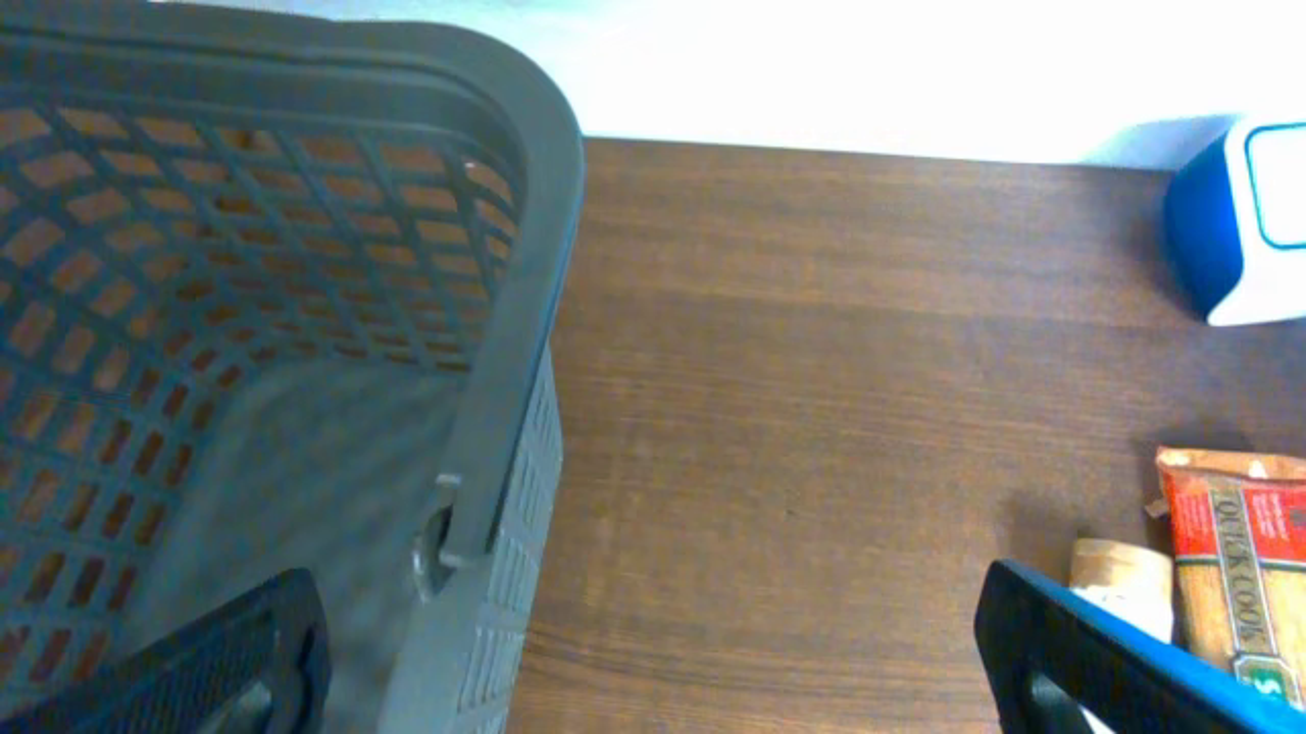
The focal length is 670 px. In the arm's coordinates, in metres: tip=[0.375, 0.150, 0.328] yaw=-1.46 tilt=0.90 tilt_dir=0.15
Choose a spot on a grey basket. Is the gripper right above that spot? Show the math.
Grey basket: at (360, 445)
Spot straight below the gripper: (679, 665)
Gap right in the picture ≈ -0.217 m
Gap up in the picture ≈ 0.136 m
Picture right, in the arm's axes = (cos(yaw), sin(yaw)) = (cos(-1.46), sin(-1.46)) = (0.111, -0.994)
Picture up, in the arm's axes = (-sin(yaw), cos(yaw)) = (0.994, 0.111)
Move = gap right × picture right + gap up × picture up = -0.217 × (0.111, -0.994) + 0.136 × (0.994, 0.111) = (0.111, 0.231) m
New position = tip + move = (0.375, 0.150) + (0.111, 0.231) = (0.486, 0.381) m
Distance to move = √(0.111² + 0.231²) = 0.256 m
Lined up (within 0.02 m)? 0.256 ≥ 0.02, so no
